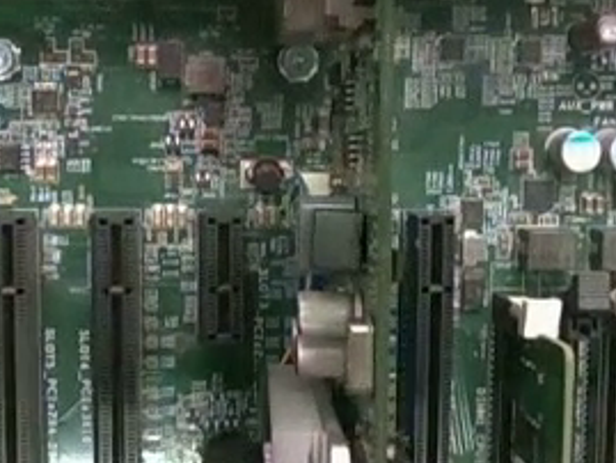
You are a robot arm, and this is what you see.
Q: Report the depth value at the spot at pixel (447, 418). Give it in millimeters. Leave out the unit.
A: 182
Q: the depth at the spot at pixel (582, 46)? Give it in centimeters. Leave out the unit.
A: 17.8
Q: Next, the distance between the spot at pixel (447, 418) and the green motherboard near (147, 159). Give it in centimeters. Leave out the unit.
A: 7.8
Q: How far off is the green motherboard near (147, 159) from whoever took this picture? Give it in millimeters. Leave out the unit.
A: 176
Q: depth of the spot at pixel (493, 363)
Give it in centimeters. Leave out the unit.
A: 18.8
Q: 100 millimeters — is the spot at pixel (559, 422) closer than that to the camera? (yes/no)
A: No
